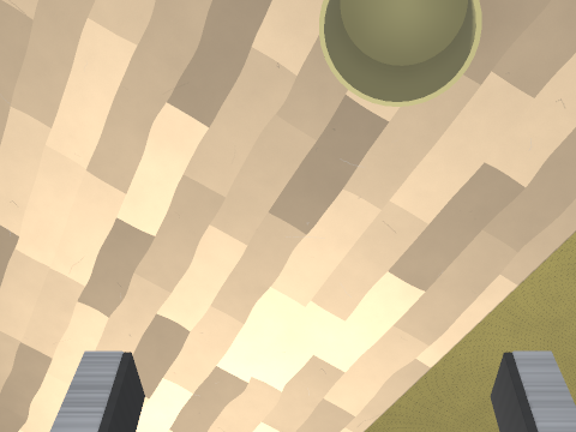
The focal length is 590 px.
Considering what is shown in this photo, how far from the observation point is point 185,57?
0.440 metres

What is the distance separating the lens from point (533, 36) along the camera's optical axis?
0.383 meters

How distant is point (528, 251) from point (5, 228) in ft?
1.553

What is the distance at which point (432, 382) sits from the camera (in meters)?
1.393

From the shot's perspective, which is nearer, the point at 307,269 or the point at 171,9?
the point at 171,9

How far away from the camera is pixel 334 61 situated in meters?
0.345

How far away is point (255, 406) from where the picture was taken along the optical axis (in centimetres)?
62.8

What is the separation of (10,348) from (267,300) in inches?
12.38

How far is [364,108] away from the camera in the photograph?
0.432m

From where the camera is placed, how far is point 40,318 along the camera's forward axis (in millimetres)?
623

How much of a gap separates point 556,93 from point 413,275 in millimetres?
187

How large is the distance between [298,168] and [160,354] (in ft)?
0.895

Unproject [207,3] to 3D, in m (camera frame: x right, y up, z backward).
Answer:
(-0.057, 0.150, -0.416)

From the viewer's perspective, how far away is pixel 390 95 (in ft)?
1.166

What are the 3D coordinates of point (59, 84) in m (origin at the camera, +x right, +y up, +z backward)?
(-0.182, 0.105, -0.474)

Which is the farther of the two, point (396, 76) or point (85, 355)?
point (396, 76)

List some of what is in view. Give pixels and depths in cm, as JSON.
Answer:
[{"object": "mug", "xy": [399, 46], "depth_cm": 40.0}]
